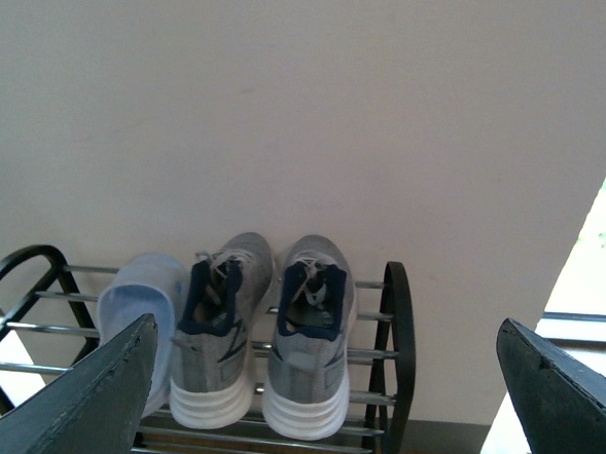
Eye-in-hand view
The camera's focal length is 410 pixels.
Could you estimate how far the spot at <367, 79> is from the camera?
Answer: ~19.5 inches
I'm trying to tell which is farther from the camera, the spot at <346, 323> or the spot at <495, 146>.
Answer: The spot at <495, 146>
Report the depth value at the spot at <311, 363>.
Answer: ~14.4 inches
Please verify whether the lens is less than 30 inches from the spot at <134, 28>.
Answer: Yes
